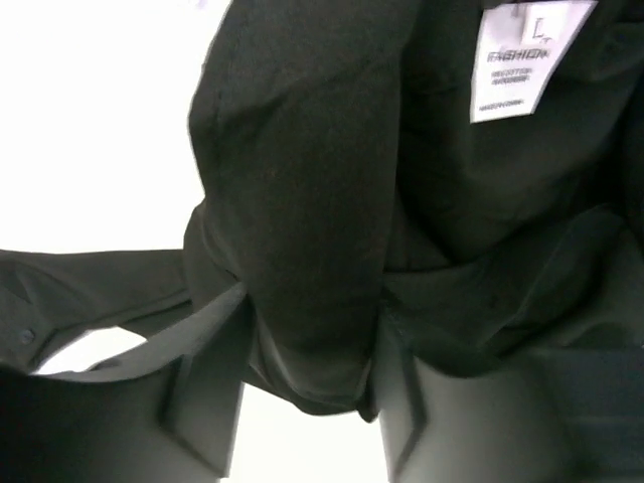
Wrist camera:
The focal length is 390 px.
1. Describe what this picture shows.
A crumpled black garment with a white label lies on a white surface, with dark gripper fingers reaching in from the bottom of the view.
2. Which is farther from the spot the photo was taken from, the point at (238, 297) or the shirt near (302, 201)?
The more distant is the point at (238, 297).
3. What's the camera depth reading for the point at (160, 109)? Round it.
I'd estimate 32 centimeters.
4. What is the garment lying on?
A plain white surface
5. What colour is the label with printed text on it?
White
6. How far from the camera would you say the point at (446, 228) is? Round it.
The depth is 19 centimeters.
